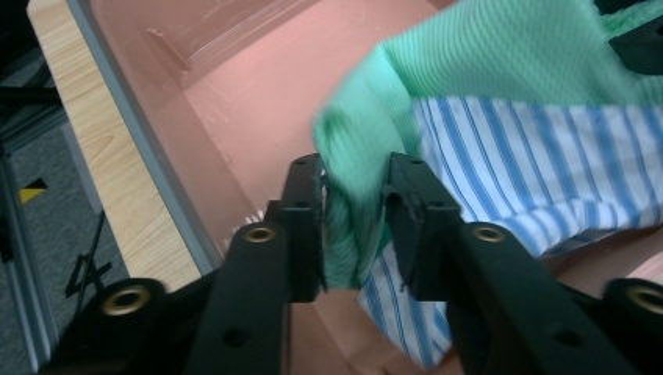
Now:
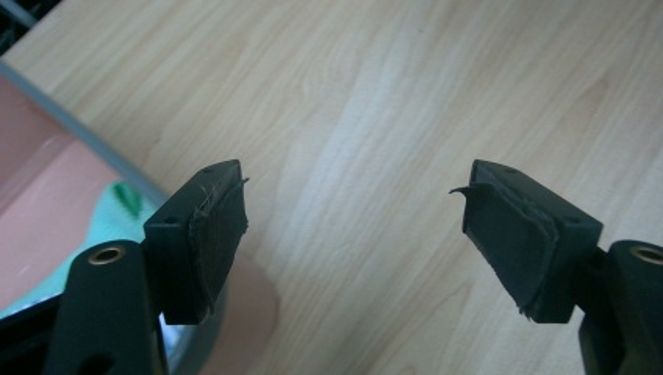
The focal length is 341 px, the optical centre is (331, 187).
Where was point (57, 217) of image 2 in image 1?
[349, 44]
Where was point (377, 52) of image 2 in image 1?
out of view
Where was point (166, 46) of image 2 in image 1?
out of view
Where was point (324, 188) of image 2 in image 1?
out of view
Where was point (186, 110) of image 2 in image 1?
out of view
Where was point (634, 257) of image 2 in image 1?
on the gripper
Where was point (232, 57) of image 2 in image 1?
out of view
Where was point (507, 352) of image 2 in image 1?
out of view
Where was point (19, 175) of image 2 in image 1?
out of view
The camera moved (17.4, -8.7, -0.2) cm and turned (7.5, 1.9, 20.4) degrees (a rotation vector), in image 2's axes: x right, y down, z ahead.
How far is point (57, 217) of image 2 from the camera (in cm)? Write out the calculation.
Match in image 1: (349, 44)
Lens distortion: small
Corrected for the turn = (349, 44) rotated by (-7.5, -1.9, -20.4) degrees = (296, 98)
Shift in x = 296 - 57 = 239 px
Pixels from centre = 296 - 331 = -35 px
Depth = (focal length · move right - pixels from centre · move ahead) / shift = (341 · 17.4 - (-35) · (-0.2)) / 239 = (5933.4 - 7) / 239 = 5926.4 / 239 = 24.8 cm
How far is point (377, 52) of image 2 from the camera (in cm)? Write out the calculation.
Match in image 1: out of view, so can't triangulate
Depth ≈ 23.9 cm
